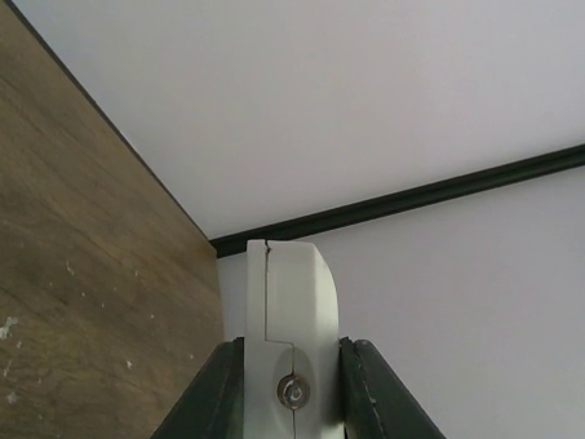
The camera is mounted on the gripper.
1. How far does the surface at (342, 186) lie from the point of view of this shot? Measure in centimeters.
88.7cm
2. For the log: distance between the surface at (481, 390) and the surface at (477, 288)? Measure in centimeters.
16.1cm
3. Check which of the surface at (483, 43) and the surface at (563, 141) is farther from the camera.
The surface at (563, 141)
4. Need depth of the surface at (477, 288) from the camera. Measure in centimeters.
84.6cm
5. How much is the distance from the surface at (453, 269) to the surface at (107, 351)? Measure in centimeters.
59.6cm
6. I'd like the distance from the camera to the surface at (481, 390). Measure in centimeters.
77.3cm
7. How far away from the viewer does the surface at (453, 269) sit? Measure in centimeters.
86.9cm
